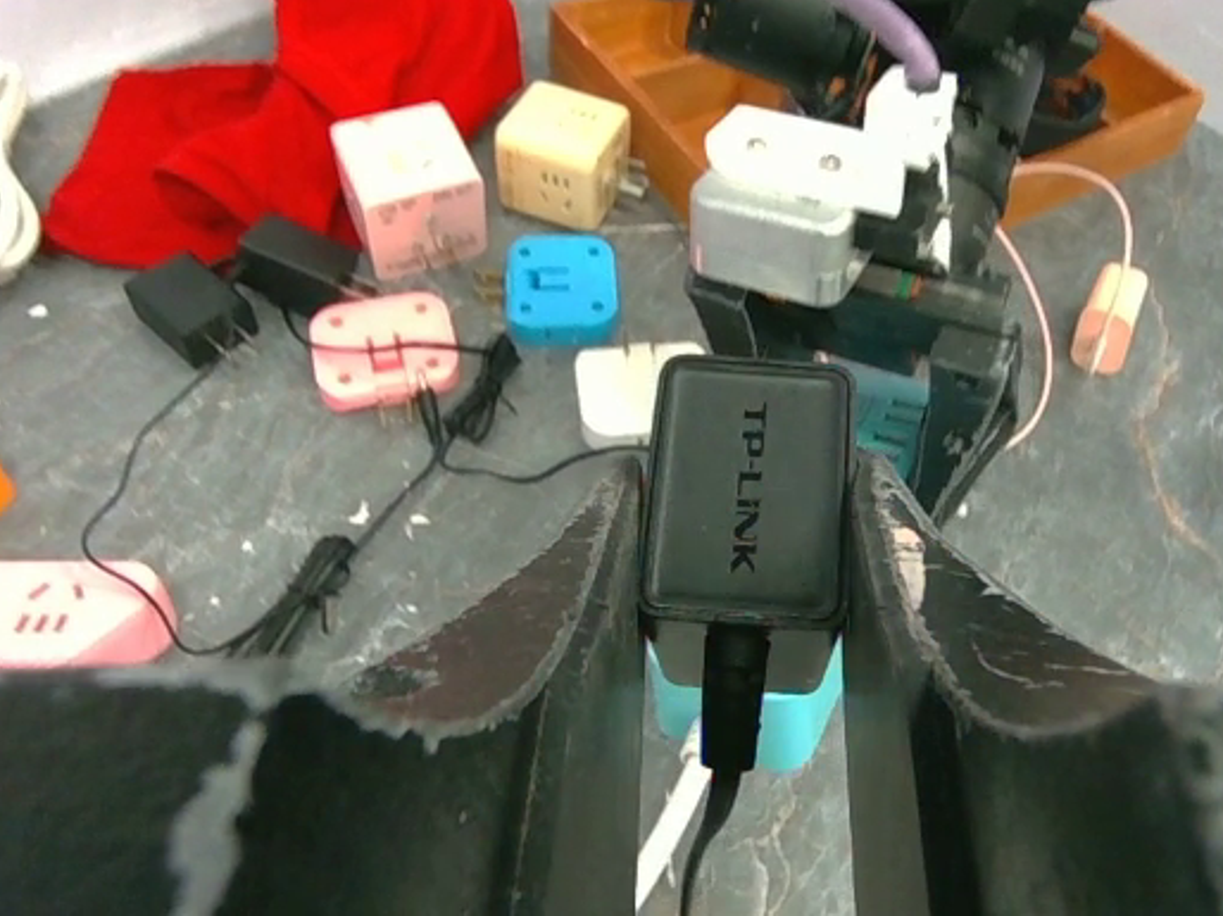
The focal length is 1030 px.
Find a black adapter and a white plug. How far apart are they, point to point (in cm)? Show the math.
Black adapter: at (193, 310), depth ≈ 47.4 cm
White plug: at (622, 367), depth ≈ 49.9 cm
Difference across the image ≈ 19.7 cm
Depth difference = 49.9 - 47.4 = 2.5 cm
Distance = sqrt(difference across the image^2 + depth difference^2) = sqrt(19.7^2 + 2.5^2) = 19.9 cm
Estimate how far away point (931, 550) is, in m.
0.105
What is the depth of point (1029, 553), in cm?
48.1
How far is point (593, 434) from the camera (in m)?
0.479
